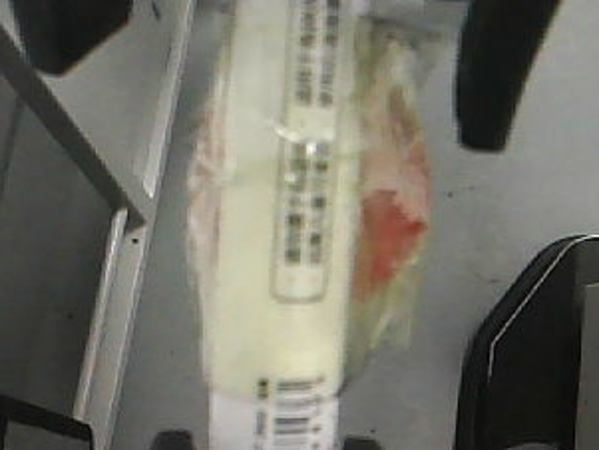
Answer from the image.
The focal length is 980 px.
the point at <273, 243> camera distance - 102 mm
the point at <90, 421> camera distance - 643 mm
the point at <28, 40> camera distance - 105 mm
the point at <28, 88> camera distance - 481 mm
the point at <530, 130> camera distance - 1161 mm
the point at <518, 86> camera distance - 96 mm
